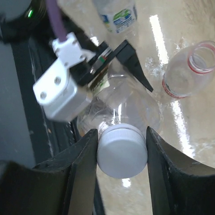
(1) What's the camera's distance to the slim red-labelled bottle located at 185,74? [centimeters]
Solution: approximately 19.3 cm
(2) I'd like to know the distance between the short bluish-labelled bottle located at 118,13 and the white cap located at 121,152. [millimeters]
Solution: approximately 240 mm
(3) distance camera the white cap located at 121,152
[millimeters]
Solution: approximately 127 mm
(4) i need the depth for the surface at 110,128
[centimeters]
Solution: approximately 13.6 cm
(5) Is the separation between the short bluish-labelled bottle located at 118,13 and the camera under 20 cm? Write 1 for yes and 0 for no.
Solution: 0
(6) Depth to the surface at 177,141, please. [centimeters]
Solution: approximately 37.6 cm
